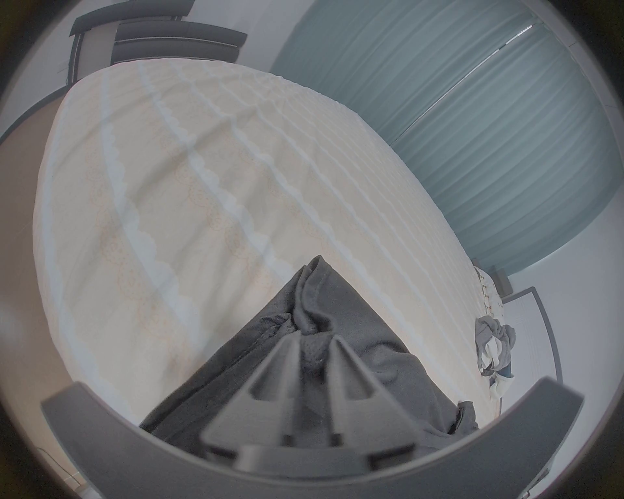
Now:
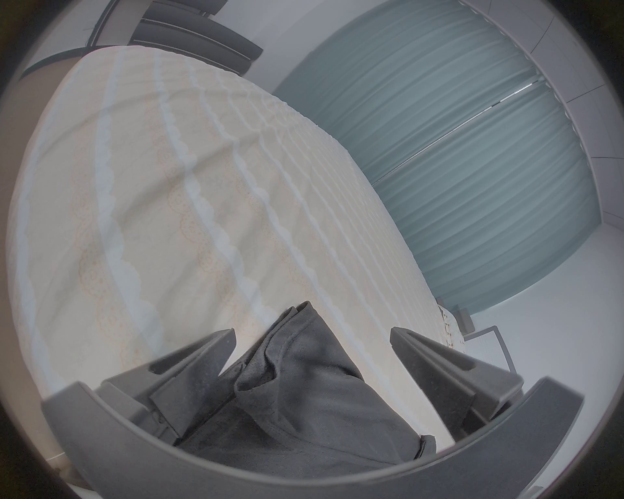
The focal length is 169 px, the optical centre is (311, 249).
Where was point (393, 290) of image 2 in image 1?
[422, 246]
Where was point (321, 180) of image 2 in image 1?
[330, 141]
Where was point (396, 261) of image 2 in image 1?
[424, 218]
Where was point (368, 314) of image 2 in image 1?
[395, 269]
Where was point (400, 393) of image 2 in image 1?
[436, 353]
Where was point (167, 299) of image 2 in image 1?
[180, 257]
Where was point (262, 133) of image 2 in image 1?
[259, 106]
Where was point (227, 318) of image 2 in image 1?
[240, 271]
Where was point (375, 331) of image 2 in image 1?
[404, 286]
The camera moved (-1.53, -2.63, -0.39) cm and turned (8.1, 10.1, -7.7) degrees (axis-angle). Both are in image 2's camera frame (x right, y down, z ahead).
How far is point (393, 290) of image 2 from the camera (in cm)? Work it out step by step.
Same point in image 1: (422, 246)
Lens distortion: too large to triangulate
Estimated depth ≈ 40.3 cm
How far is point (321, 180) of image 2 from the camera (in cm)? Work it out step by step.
Same point in image 1: (330, 141)
Lens distortion: too large to triangulate
Estimated depth ≈ 38.0 cm
